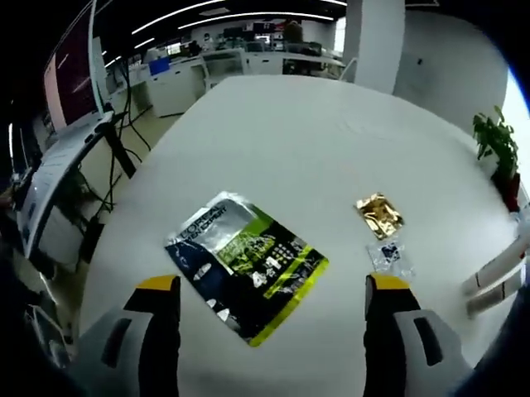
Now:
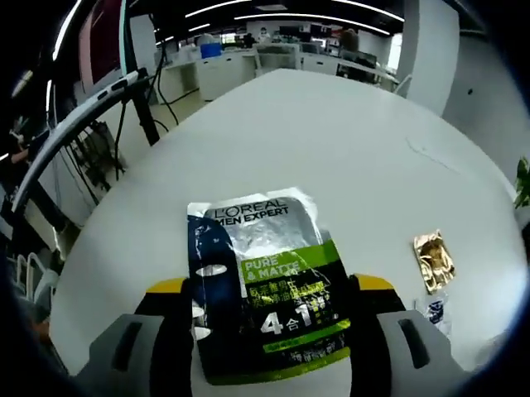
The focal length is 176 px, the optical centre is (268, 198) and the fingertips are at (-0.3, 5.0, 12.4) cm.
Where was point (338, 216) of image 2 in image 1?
[286, 200]
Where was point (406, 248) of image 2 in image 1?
[350, 210]
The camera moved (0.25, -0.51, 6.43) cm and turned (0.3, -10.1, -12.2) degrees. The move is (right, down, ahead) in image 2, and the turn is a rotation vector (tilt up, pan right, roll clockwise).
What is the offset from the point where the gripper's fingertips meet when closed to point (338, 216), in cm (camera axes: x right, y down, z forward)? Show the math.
In image 1: (286, 200)
Lens distortion: too large to triangulate
Depth by eye: about 16.2 cm
Right of the camera: about 6.8 cm
Down from the camera: about 1.7 cm
Offset = (right, down, depth) - fingertips = (6.8, 1.7, 16.2) - (-0.3, 5.0, 12.4) = (7.1, -3.3, 3.8) cm
Is that point where the fingertips would close? no
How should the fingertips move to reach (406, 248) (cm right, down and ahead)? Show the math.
In image 1: (350, 210)
Lens distortion: too large to triangulate
Depth by eye: about 13.2 cm
Right of the camera: about 13.9 cm
Down from the camera: about 5.0 cm
Offset = (right, down, depth) - fingertips = (13.9, 5.0, 13.2) - (-0.3, 5.0, 12.4) = (14.2, 0.0, 0.8) cm
Is that point where the fingertips would close? no
